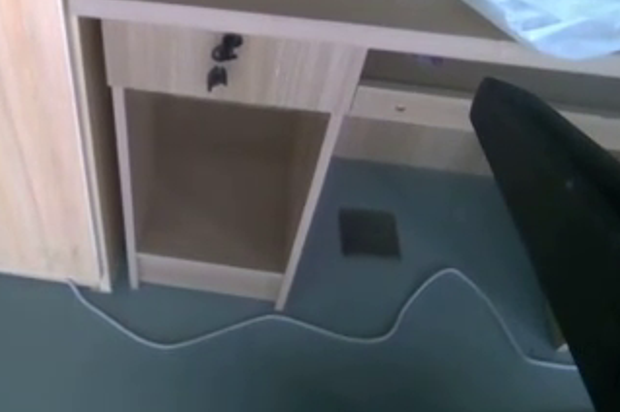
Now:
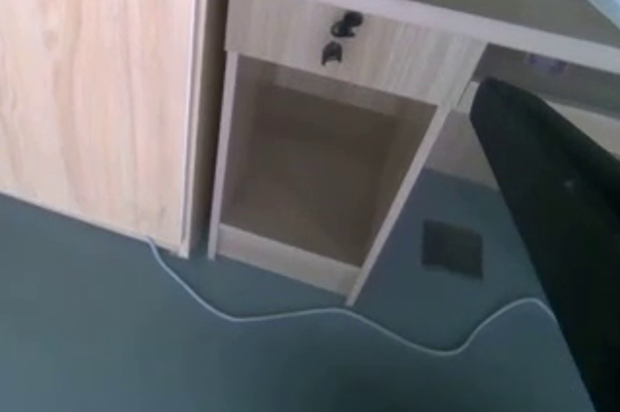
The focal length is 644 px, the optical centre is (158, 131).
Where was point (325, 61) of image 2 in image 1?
[211, 85]
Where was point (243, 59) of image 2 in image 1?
[130, 92]
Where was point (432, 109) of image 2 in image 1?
[326, 117]
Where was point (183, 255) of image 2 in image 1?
[105, 289]
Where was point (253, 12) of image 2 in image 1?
[130, 46]
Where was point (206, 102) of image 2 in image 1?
[100, 137]
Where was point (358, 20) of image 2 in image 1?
[238, 41]
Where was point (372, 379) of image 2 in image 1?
[310, 382]
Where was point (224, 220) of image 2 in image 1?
[140, 249]
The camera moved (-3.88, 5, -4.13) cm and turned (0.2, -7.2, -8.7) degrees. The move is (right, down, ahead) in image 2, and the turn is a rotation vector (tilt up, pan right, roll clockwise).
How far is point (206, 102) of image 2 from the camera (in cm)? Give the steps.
In image 1: (100, 137)
Lens distortion: small
Without the rotation = (100, 137) rotated by (-0.2, 7.2, 8.7) degrees = (180, 137)
Disparity in y = 137 - 102 = 35 px
Pixels from centre = 137 - 131 = 6 px
Depth = (focal length × move down - pixels from centre × move ahead) / disparity = (644 × 5 - 6 × (-4.13)) / 35 = (3220 - (-24.78)) / 35 = 3244.78 / 35 = 92.7 cm
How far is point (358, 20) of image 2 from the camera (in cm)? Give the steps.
In image 1: (238, 41)
Lens distortion: small
Without the rotation = (238, 41) rotated by (-0.2, 7.2, 8.7) degrees = (335, 61)
Disparity in y = 61 - 20 = 41 px
Pixels from centre = 61 - 131 = -70 px
Depth = (focal length × move down - pixels from centre × move ahead) / disparity = (644 × 5 - (-70) × (-4.13)) / 41 = (3220 - 289.1) / 41 = 2930.9 / 41 = 71.5 cm
